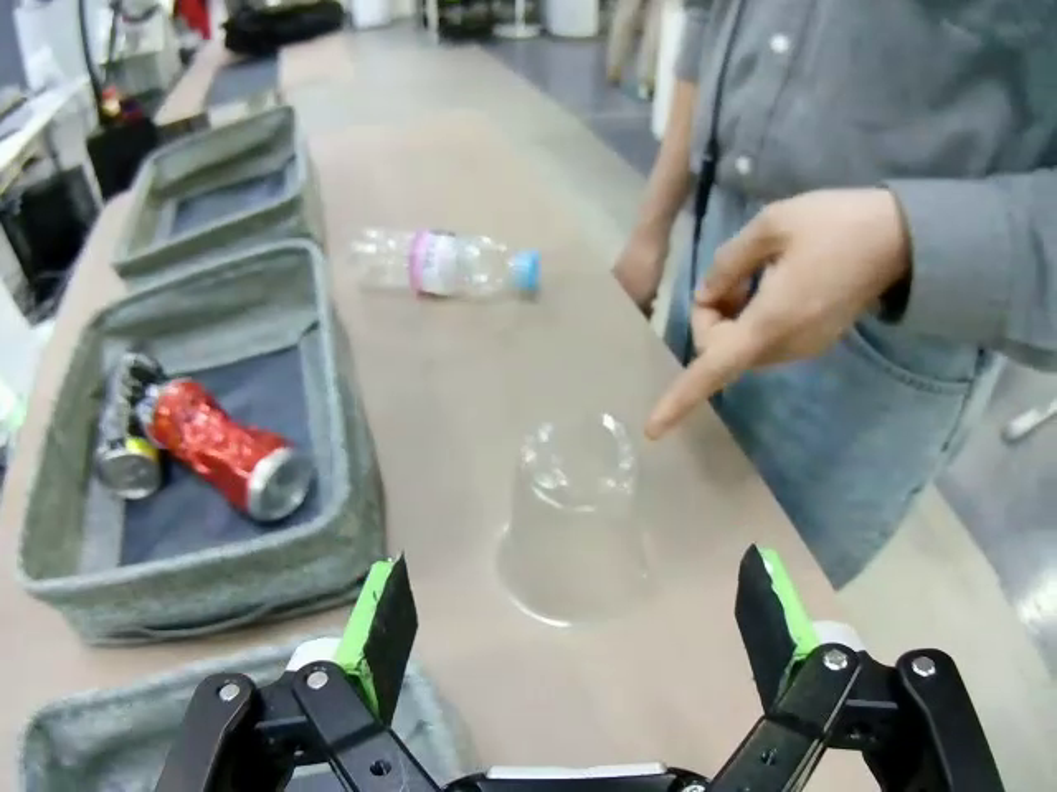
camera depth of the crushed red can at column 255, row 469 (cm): 33.8
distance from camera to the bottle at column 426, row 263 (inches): 20.0
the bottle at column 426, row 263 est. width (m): 0.055
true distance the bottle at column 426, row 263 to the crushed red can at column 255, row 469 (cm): 24.6
